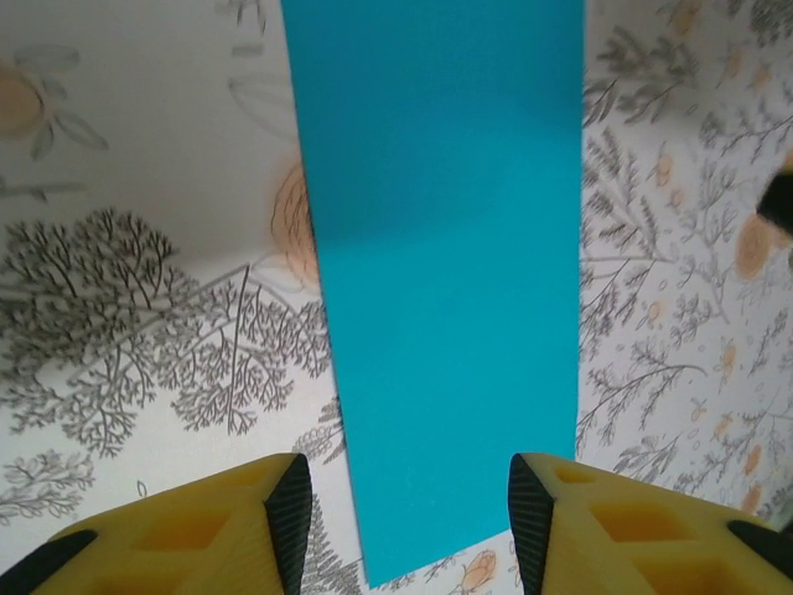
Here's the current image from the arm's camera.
Input: What's the left-right separation from the fingertips to the blue paper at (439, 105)? Reply in plain English.
Output: The horizontal offset in the image from the tool tip to the blue paper is 0.4in to the right.
Input: Please report the distance between the lens and the blue paper. Reply in plain English.
Output: The blue paper sits 5.9in from the camera.
